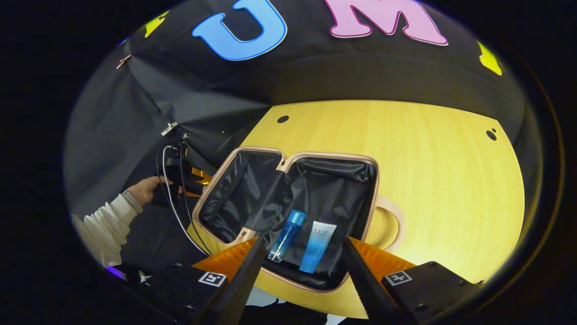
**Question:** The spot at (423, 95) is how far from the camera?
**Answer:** That's 393 millimetres.

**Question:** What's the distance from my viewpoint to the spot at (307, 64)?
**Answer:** Somewhere near 469 millimetres.

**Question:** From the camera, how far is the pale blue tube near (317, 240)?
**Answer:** Roughly 286 millimetres from the viewpoint.

